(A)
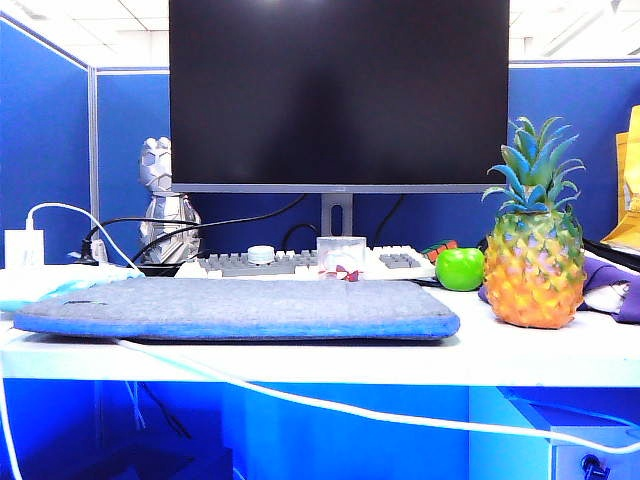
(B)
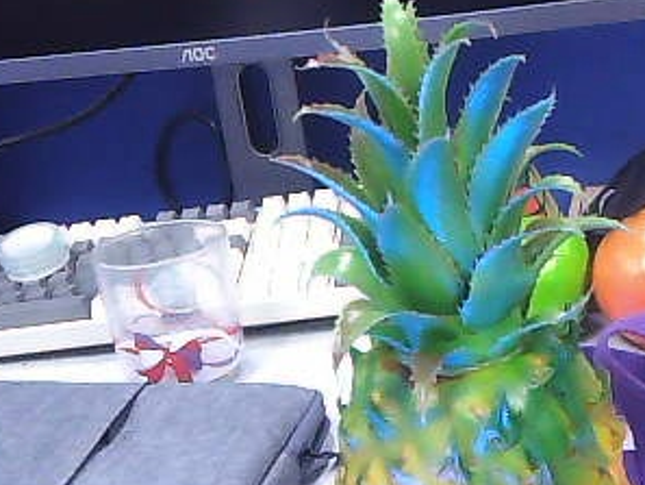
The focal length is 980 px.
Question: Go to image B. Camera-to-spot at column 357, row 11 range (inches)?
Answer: 24.4

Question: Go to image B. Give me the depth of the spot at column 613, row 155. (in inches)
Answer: 29.3

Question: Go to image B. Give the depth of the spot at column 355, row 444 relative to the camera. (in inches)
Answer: 12.1

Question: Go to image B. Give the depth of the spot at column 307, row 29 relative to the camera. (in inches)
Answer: 24.9

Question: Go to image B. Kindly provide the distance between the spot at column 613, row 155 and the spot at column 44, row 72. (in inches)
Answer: 16.3

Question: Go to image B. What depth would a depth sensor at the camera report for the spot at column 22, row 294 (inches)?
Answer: 26.6

